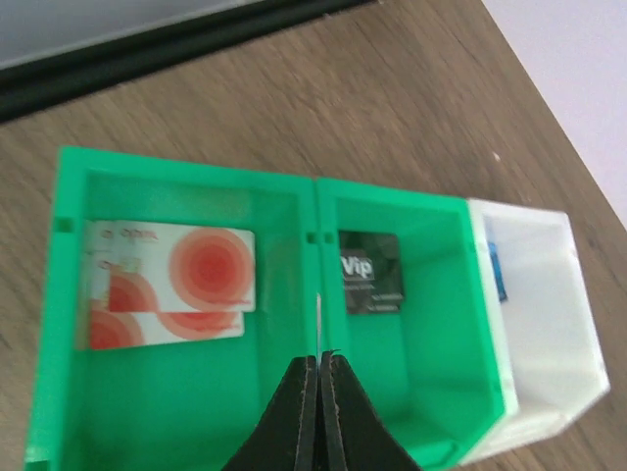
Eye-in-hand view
Question: Checking: how far is the surface at (49, 278) from my camera right now (inches)?
Answer: 5.8 inches

Question: What's the range from the camera to the surface at (532, 104) (inches)?
Answer: 19.7 inches

Question: I'm wondering how far the surface at (27, 131) is from the surface at (14, 318). Use inches.
Answer: 4.3 inches

Question: Checking: how far is the surface at (174, 76) from my camera right now (inches)?
Answer: 10.9 inches

Question: In terms of distance to the camera, which is greater: the surface at (120, 25) or the surface at (281, 253)?
Answer: the surface at (120, 25)

Question: Could you estimate how far the surface at (14, 318) is from the camera (inches)?
Answer: 7.9 inches

Question: I need the actual distance from the surface at (532, 104) to the surface at (49, 278), not the on-screen one. Use inches.
Answer: 22.0 inches

